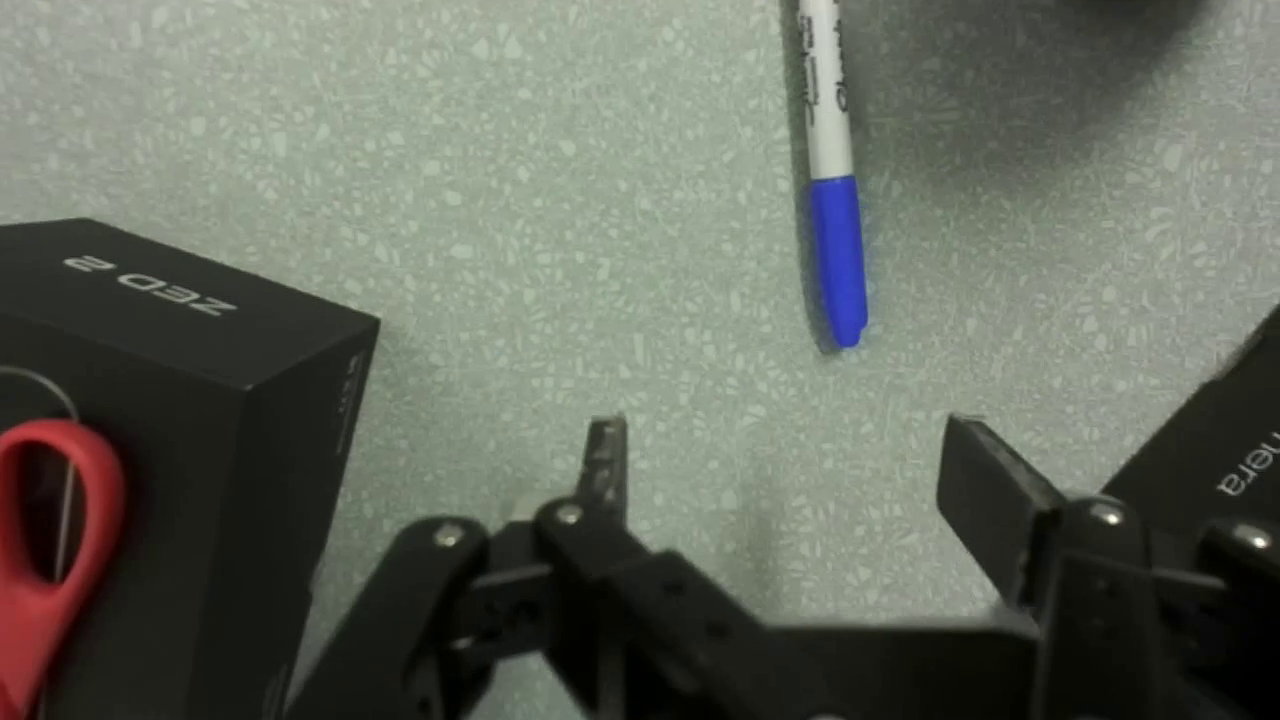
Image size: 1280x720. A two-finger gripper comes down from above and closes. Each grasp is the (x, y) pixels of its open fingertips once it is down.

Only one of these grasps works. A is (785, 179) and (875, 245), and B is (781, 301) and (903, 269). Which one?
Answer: B

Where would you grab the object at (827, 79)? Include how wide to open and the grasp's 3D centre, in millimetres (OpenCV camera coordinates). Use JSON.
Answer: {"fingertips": [[773, 215], [892, 195]], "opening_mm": 35, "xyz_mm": [57, -47, 220]}

